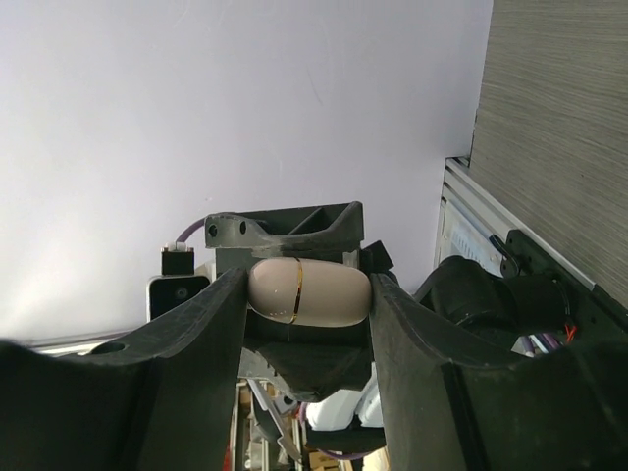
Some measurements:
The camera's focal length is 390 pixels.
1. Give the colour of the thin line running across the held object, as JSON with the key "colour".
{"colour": "gold"}
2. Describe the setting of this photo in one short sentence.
It looks like a robotics workspace, with mechanical parts and cables beside a plain, pale surface.
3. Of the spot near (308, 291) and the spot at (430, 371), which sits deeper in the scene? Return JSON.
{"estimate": "spot near (308, 291)"}
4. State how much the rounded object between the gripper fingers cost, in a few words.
Can't tell from the photo.
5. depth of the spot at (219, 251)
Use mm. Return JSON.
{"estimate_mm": 249}
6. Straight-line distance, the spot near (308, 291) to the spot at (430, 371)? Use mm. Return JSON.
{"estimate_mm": 66}
